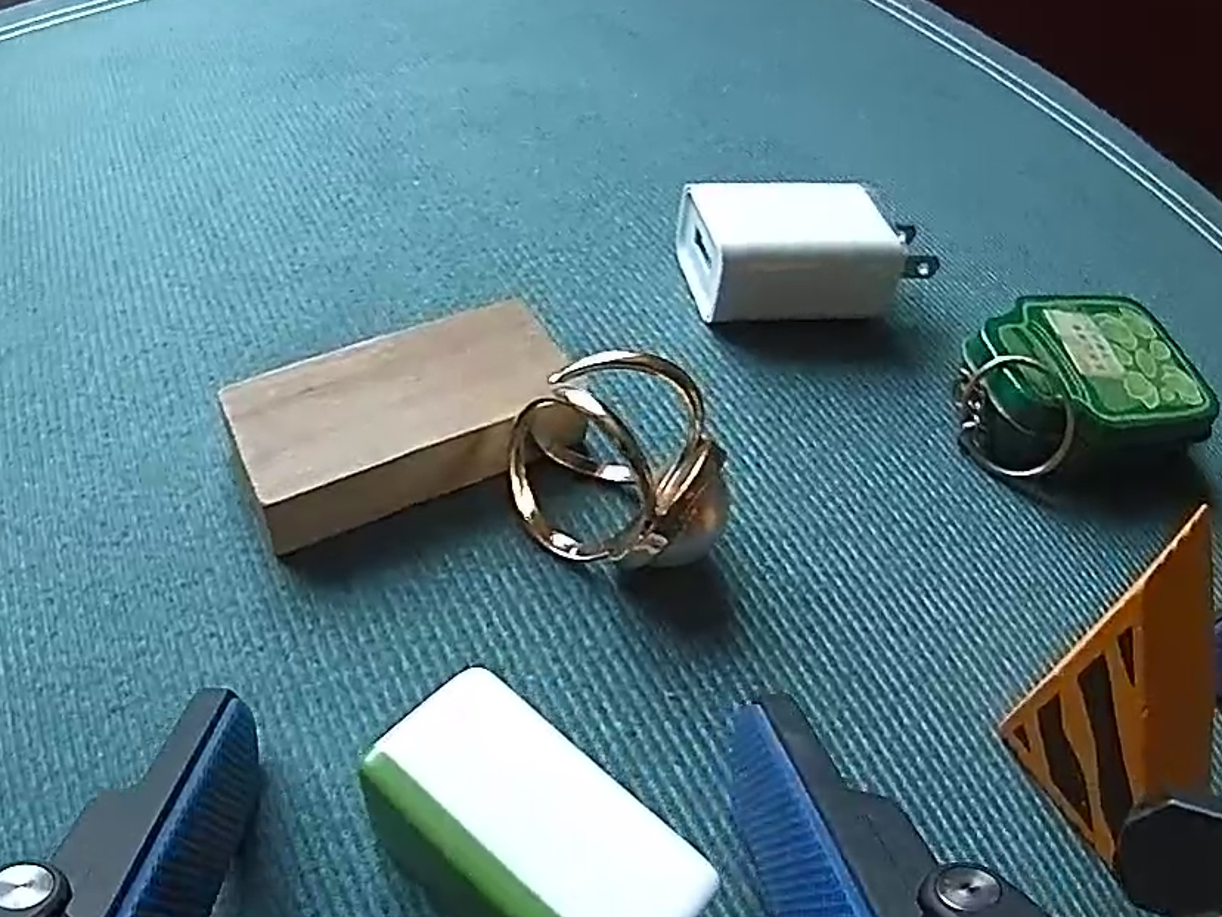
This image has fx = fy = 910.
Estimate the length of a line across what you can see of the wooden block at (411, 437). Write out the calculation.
Real span ≈ 3.1 cm
Opposite edges: (378, 336), (433, 500)
Span in pixels = sqrt((433 - 378)^2 + (500 - 336)^2) = 173 px
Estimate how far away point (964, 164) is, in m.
0.25
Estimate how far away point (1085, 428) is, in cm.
15.0
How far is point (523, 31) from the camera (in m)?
0.28
